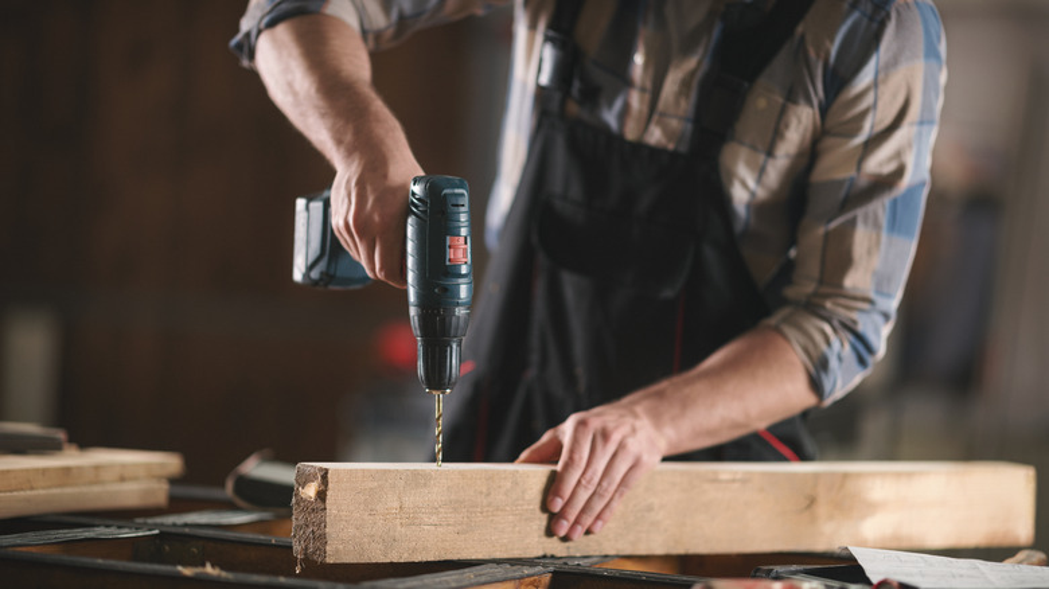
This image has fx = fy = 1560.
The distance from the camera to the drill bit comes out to 4.8 feet.
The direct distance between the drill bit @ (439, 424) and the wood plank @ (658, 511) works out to 0.8 feet.
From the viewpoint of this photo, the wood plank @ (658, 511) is 5.0 feet away.
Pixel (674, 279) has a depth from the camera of 5.6 feet.
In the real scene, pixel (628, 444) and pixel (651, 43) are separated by 1.6 feet, point to point.
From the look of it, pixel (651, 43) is 5.6 feet from the camera.
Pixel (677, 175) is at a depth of 5.6 feet.
